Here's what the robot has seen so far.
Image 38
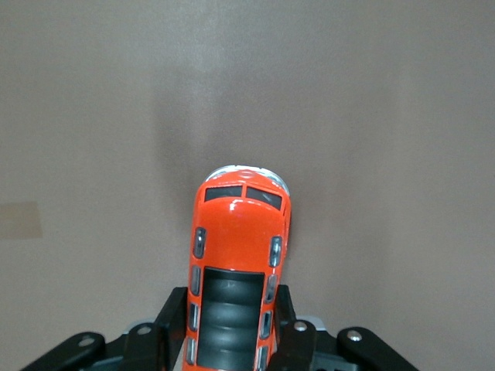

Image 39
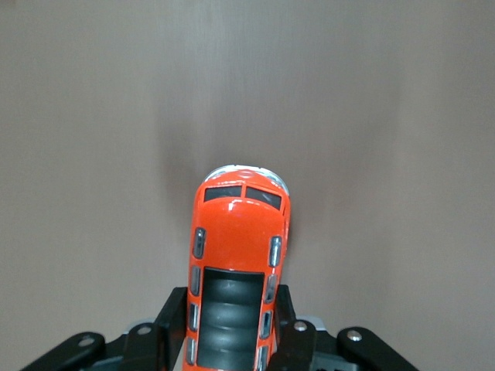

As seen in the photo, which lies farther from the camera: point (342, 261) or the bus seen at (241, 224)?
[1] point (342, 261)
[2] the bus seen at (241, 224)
[1]

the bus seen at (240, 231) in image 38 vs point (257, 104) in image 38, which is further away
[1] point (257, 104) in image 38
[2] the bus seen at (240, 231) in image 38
[1]

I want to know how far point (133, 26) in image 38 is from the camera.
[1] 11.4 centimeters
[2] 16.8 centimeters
[2]

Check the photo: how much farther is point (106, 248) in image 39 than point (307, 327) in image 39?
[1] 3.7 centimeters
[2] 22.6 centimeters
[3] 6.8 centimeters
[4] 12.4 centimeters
[3]

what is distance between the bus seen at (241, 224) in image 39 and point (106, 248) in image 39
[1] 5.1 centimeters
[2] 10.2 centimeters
[2]

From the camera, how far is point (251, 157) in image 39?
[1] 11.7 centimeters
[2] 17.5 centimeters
[2]

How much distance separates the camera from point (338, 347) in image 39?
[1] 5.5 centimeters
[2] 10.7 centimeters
[2]

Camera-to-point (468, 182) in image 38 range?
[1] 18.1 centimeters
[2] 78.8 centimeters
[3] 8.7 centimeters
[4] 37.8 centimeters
[1]

